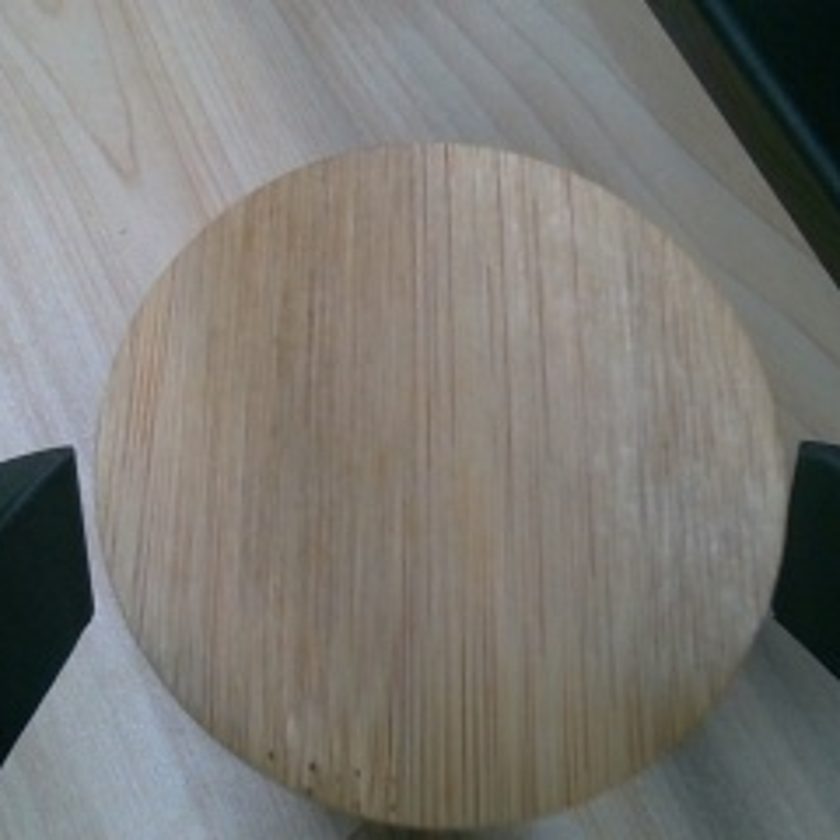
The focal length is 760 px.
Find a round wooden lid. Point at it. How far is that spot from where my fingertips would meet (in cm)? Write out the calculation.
Where the fingertips would meet: pixel (419, 464), depth ≈ 11.2 cm
Round wooden lid: pixel (446, 470), depth ≈ 7.3 cm
Ahead = object depth - fingertip depth = 7.3 - 11.2 = -3.9 cm
Right of the fingertips ≈ 0.0 cm
Down from the fingertips ≈ -0.2 cm
Straight-line distance = √(ahead² + right² + down²) = √((-3.9)² + 0.0² + (-0.2)²) = 3.9 cm
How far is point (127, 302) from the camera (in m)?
0.165
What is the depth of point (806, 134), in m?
0.157
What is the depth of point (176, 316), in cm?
7.6
